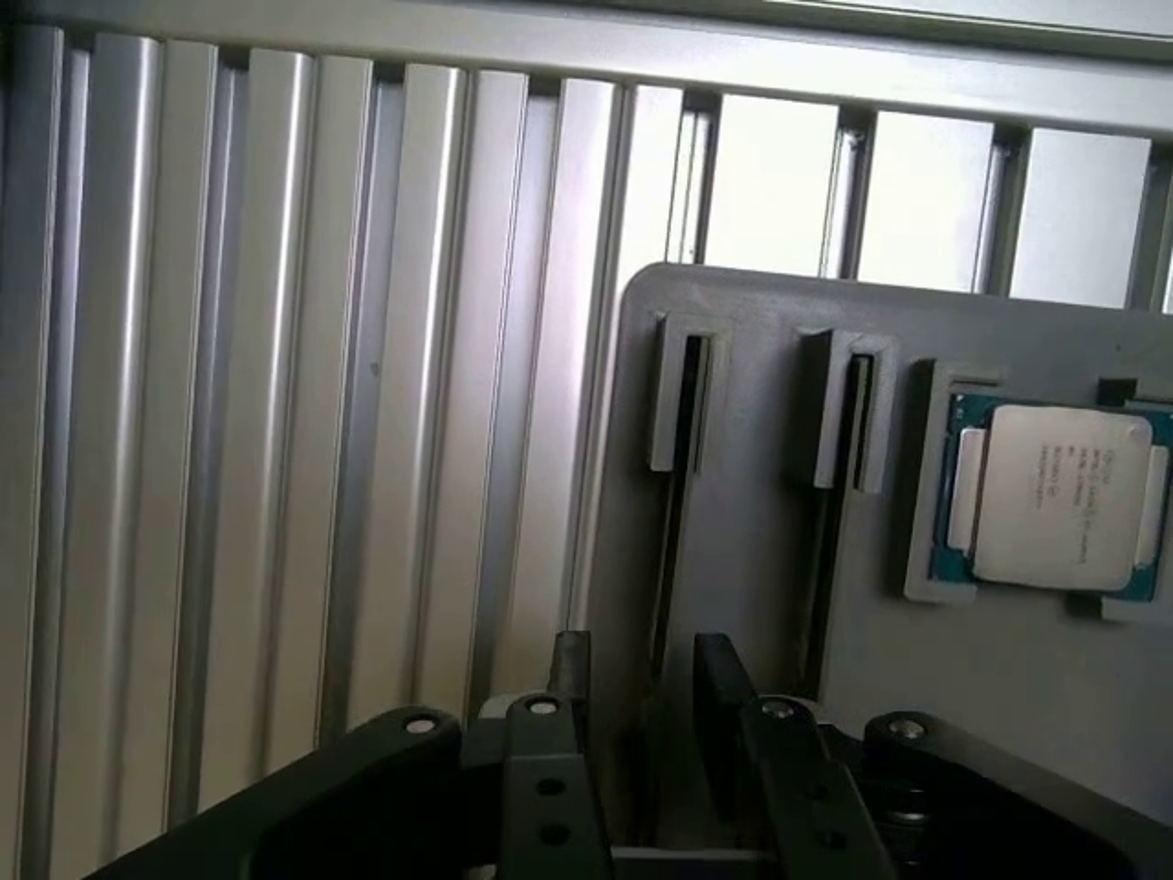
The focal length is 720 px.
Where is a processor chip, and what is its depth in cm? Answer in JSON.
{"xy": [1065, 475], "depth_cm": 16.5}
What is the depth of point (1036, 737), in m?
0.183
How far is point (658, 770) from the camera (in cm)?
18.3
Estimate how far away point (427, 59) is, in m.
0.184
